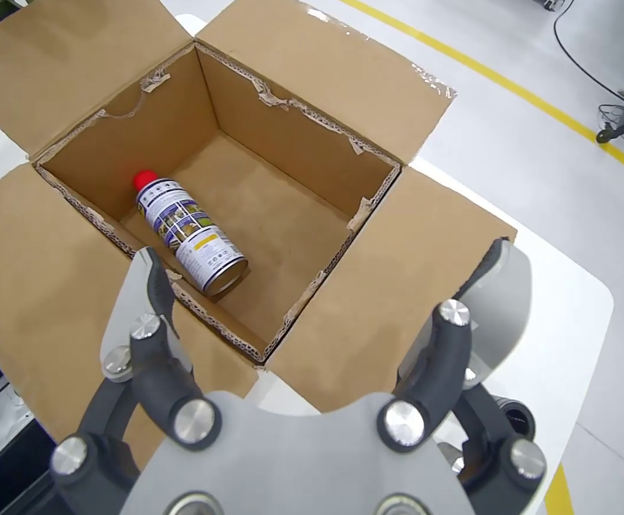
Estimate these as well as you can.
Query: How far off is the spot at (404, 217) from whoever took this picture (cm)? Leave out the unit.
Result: 26.0
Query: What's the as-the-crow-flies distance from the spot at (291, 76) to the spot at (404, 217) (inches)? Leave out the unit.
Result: 8.1
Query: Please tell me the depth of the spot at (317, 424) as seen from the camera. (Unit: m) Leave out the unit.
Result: 0.060
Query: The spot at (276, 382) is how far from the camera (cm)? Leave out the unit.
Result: 36.4
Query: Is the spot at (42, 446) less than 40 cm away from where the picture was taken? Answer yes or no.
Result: No.
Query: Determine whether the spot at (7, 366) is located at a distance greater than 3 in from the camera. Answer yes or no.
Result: Yes.
